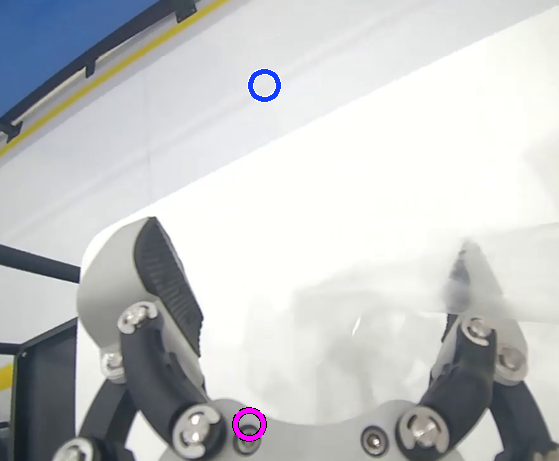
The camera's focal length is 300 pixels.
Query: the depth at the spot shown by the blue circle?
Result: approximately 132.5 cm
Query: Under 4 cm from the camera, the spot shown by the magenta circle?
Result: nope
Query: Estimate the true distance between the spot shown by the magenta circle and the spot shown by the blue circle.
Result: approximately 143.5 cm
